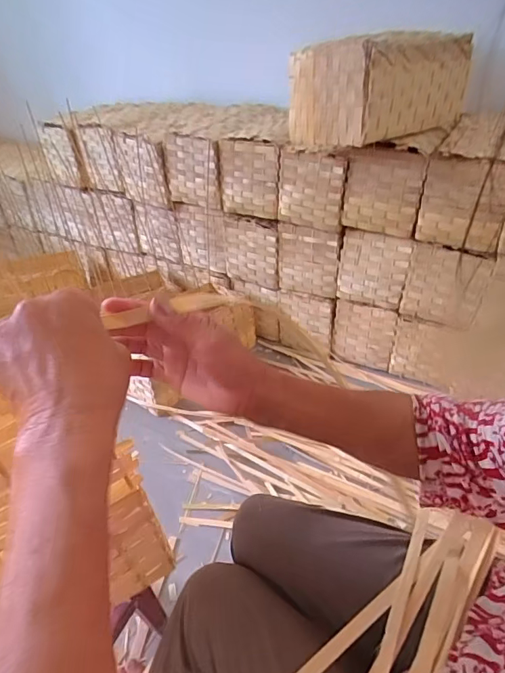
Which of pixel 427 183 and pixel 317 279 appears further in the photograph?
pixel 317 279

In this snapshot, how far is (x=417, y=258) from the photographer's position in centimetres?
109.4

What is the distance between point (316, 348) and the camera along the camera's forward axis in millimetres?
1365

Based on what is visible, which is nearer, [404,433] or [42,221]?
[404,433]

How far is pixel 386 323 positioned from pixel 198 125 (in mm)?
781

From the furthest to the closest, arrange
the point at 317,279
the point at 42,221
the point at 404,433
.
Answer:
the point at 42,221
the point at 317,279
the point at 404,433

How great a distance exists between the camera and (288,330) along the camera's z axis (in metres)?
1.40

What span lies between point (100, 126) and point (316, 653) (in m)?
1.43

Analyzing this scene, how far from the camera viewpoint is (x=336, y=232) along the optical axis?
115.4 cm

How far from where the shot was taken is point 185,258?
1.47m

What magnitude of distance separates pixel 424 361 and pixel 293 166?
0.65m

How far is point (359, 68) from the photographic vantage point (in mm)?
845

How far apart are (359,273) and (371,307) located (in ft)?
0.35

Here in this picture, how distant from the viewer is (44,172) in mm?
1536

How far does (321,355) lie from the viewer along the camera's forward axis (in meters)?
1.37

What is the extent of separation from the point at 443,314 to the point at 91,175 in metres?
1.18

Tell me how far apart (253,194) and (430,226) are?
47.1 cm

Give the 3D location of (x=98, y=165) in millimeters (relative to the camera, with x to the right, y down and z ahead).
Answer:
(-502, -557, 1420)

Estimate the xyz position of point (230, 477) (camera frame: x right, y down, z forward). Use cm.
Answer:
(-5.3, 34.0, 105.1)

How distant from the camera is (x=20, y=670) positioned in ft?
0.57

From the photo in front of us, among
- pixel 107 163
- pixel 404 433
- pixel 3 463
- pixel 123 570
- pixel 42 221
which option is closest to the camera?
pixel 3 463

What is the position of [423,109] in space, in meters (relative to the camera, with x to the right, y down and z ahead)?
(0.382, -0.507, 0.972)

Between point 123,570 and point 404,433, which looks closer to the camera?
point 404,433
